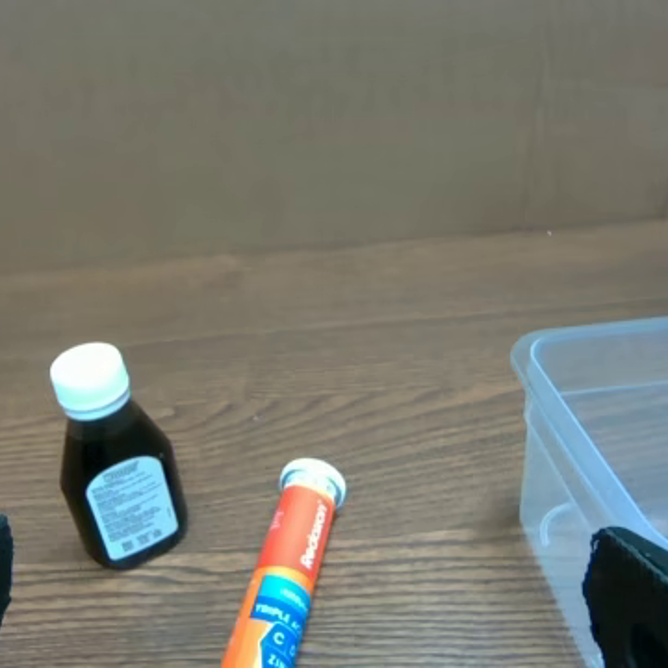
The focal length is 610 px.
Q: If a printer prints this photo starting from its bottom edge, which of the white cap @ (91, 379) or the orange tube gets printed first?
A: the orange tube
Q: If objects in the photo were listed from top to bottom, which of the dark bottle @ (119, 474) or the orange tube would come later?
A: the orange tube
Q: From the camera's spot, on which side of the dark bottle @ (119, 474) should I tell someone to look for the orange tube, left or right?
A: right
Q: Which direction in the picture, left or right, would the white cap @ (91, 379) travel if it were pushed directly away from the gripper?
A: left
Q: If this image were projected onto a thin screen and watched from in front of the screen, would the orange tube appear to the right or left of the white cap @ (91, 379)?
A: right
